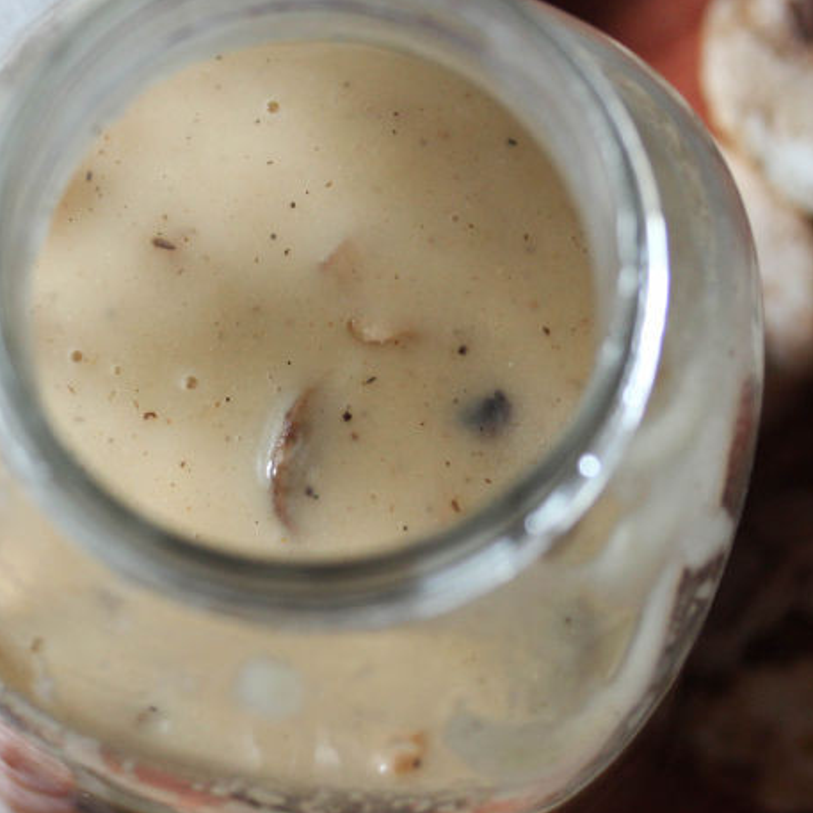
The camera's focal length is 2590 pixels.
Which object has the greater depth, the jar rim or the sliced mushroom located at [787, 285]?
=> sliced mushroom
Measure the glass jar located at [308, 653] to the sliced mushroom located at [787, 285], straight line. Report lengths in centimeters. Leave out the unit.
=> 12.8
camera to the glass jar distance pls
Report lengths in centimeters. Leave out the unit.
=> 27.6
